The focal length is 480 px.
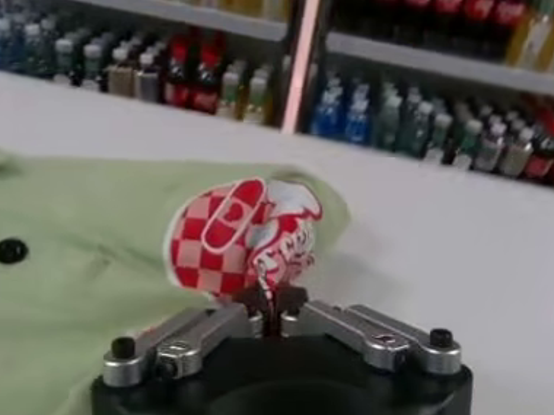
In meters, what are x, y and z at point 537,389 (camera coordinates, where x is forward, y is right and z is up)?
(0.220, 0.122, -0.085)

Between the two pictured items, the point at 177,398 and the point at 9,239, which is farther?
the point at 9,239

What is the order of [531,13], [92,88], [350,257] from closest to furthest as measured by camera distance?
[350,257] → [531,13] → [92,88]

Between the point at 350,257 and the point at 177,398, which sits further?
the point at 350,257

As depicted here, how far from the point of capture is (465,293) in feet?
0.894

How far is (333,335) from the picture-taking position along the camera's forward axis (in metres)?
0.202

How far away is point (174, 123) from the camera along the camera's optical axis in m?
0.396

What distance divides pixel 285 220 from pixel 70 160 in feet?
0.489

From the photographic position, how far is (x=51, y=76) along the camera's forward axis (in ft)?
4.184

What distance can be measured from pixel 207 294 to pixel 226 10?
1040 millimetres

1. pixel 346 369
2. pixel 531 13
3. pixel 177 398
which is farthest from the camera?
pixel 531 13

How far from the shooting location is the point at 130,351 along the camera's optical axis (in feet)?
0.543

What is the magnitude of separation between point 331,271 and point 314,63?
88.8cm

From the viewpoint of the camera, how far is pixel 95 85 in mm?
1270

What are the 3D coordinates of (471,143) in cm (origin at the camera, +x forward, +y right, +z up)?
(122.4, 49.5, 16.2)

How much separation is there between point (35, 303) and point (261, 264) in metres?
0.109

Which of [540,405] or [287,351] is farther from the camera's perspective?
[540,405]

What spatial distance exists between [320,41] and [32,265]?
3.182ft

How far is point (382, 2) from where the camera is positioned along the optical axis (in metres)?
1.123

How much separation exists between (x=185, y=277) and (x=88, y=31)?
4.235 feet

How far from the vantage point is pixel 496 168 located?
4.149 feet

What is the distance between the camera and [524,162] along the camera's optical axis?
1.229 m

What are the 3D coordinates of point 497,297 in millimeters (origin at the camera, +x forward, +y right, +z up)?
(274, 127, -52)
